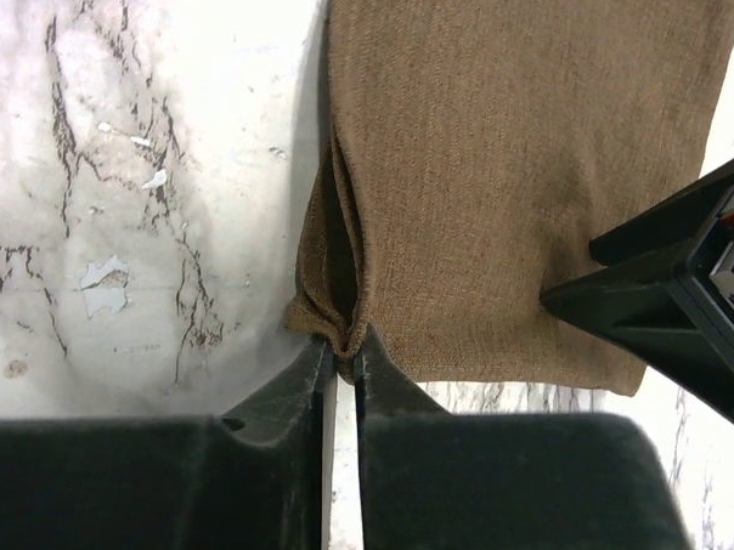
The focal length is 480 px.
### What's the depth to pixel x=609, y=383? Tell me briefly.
That's 10.3 inches.

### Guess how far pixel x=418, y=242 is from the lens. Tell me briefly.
Looks like 6.8 inches.

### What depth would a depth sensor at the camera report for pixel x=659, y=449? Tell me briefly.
I'd say 1.2 inches.

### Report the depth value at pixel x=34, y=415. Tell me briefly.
I'd estimate 4.4 inches.

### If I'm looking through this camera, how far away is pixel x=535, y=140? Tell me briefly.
Depth: 8.0 inches.

